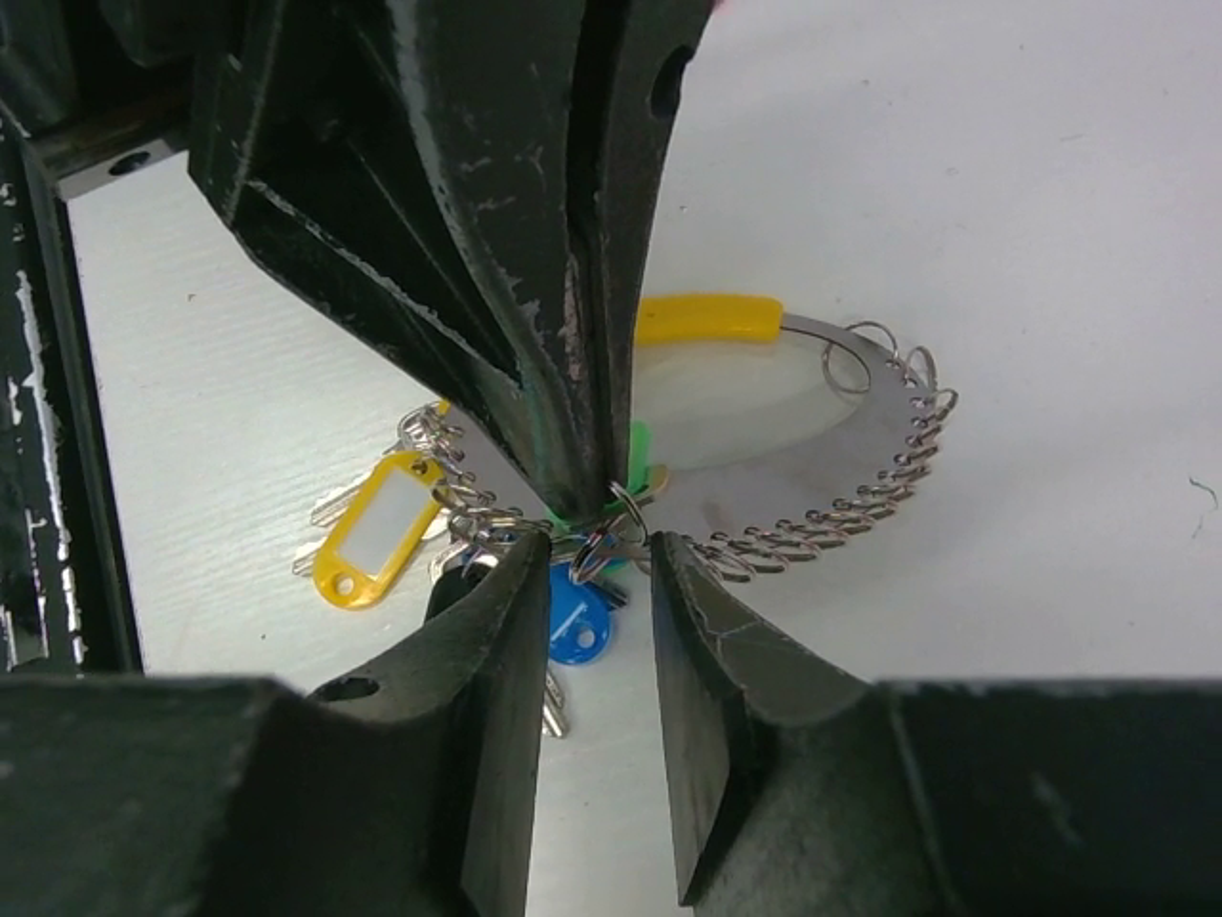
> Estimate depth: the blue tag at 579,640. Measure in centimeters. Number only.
20
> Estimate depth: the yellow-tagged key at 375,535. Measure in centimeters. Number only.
21
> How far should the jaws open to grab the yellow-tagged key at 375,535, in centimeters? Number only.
2
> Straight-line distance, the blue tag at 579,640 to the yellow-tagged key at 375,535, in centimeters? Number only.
7
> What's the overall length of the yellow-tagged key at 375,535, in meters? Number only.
0.05
